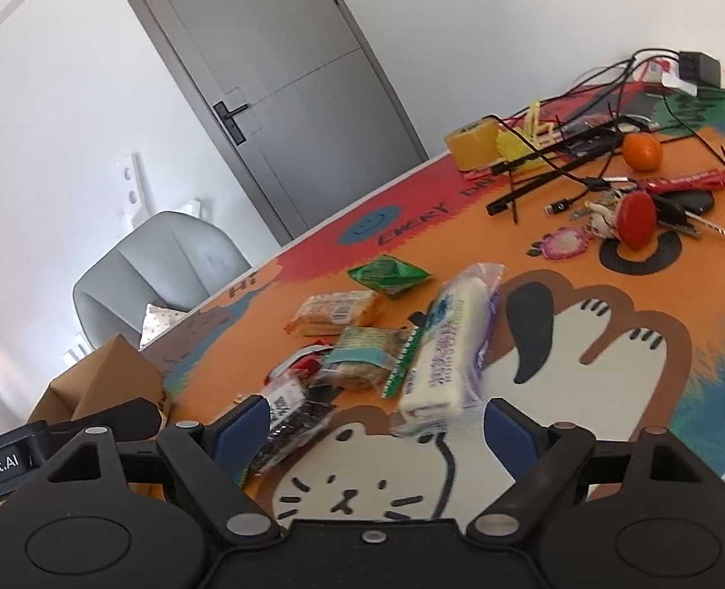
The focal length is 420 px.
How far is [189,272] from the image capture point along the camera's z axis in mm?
1075

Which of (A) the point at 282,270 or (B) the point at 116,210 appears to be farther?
(B) the point at 116,210

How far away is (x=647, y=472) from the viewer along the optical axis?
6.3cm

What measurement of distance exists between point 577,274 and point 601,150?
8.14 inches

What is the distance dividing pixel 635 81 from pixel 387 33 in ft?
4.159

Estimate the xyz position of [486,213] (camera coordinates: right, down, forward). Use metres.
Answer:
(0.130, -0.086, 0.427)

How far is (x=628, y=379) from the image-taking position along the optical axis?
0.628 feet

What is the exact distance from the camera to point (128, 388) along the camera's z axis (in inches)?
14.21

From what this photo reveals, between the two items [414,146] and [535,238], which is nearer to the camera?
[535,238]

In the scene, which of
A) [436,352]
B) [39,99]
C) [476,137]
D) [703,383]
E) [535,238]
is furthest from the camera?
[39,99]

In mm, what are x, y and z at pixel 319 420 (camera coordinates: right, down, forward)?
(-29, 83, 269)

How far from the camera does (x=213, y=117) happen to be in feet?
5.862

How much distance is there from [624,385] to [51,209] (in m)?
2.378

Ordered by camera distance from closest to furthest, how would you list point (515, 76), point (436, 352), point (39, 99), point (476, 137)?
point (436, 352)
point (476, 137)
point (515, 76)
point (39, 99)

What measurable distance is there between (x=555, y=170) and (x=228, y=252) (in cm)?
86.6

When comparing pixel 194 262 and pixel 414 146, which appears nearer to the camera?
pixel 194 262

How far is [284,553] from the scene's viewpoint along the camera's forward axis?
0.050 m

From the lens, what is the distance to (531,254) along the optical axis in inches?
12.88

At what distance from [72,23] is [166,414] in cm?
215.6

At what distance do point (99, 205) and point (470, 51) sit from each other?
71.03 inches

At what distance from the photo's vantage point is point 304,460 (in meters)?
0.269

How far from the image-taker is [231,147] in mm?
1864

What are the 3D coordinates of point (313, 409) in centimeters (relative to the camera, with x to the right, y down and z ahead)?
(-3.2, 7.5, 26.8)
